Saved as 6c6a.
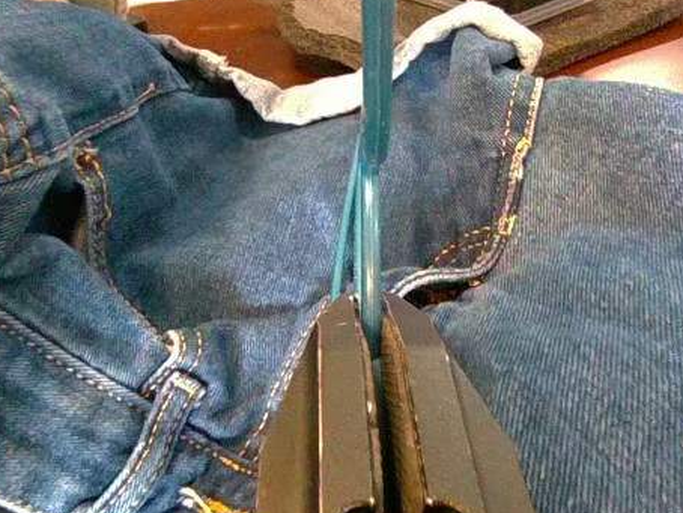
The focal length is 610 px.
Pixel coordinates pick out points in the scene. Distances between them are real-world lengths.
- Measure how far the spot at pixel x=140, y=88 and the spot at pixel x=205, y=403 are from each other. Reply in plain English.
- The distance from the spot at pixel x=140, y=88 to the spot at pixel x=205, y=403 is 11.8cm.
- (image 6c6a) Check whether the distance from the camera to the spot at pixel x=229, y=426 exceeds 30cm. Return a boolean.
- false
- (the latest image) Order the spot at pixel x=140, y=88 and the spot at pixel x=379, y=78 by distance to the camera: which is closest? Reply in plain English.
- Looking at the spot at pixel x=140, y=88 and the spot at pixel x=379, y=78, what sits nearer the lens is the spot at pixel x=379, y=78.
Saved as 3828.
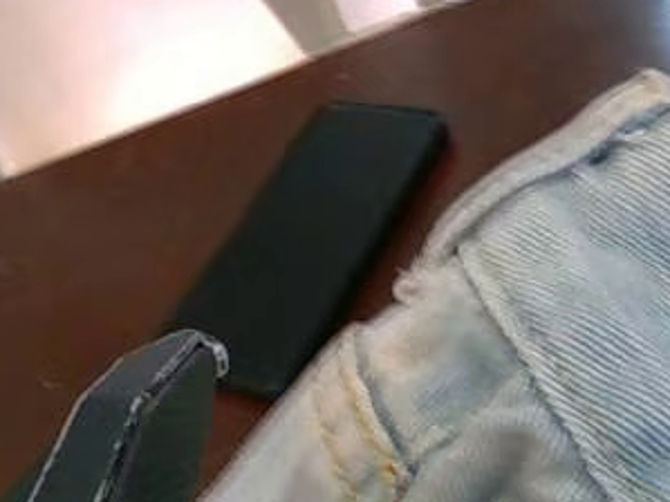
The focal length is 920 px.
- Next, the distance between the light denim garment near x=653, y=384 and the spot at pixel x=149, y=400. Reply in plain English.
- The 3D distance between the light denim garment near x=653, y=384 and the spot at pixel x=149, y=400 comes to 6.5cm.
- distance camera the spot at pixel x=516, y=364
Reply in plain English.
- The spot at pixel x=516, y=364 sits 12.8cm from the camera.
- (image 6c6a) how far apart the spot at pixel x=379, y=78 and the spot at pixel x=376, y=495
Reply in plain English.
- The distance of the spot at pixel x=379, y=78 from the spot at pixel x=376, y=495 is about 5.9cm.
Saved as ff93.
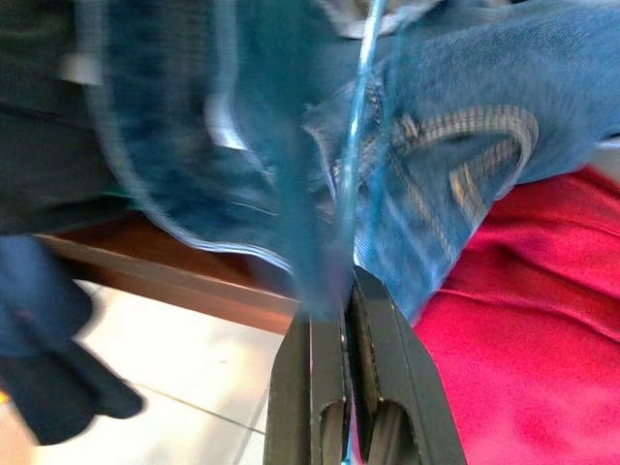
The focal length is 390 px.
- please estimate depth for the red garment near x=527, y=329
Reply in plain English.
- The depth at the red garment near x=527, y=329 is 17.0cm.
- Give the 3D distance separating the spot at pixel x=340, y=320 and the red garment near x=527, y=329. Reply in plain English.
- Straight-line distance, the spot at pixel x=340, y=320 to the red garment near x=527, y=329: 13.0cm.
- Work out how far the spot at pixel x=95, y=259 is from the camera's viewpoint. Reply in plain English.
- Relative to the camera, the spot at pixel x=95, y=259 sits at a depth of 24.2cm.
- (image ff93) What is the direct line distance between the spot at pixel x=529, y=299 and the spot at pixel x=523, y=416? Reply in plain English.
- The straight-line distance between the spot at pixel x=529, y=299 and the spot at pixel x=523, y=416 is 5.0cm.
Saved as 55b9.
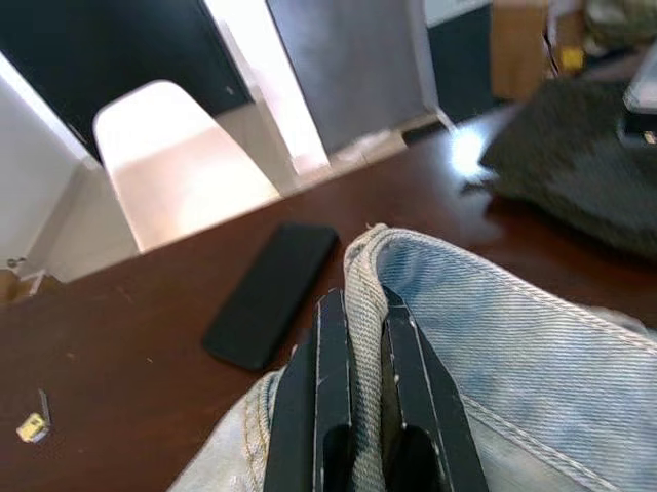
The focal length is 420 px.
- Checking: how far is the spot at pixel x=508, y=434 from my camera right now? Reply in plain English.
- The spot at pixel x=508, y=434 has a depth from the camera of 11.1cm.
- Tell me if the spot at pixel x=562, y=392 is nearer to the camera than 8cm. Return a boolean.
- false
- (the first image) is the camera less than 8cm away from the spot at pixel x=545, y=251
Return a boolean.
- false
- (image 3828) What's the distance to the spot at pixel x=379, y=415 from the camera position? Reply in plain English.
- The spot at pixel x=379, y=415 sits 13.3cm from the camera.
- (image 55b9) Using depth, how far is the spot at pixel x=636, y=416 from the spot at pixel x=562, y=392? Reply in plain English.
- The Euclidean distance from the spot at pixel x=636, y=416 to the spot at pixel x=562, y=392 measures 1.6cm.
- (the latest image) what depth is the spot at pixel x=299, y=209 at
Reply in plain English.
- The range from the camera to the spot at pixel x=299, y=209 is 46.7cm.
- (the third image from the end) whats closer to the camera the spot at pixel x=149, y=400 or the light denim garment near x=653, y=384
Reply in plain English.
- Comparing the spot at pixel x=149, y=400 with the light denim garment near x=653, y=384, the nearer to the camera is the spot at pixel x=149, y=400.
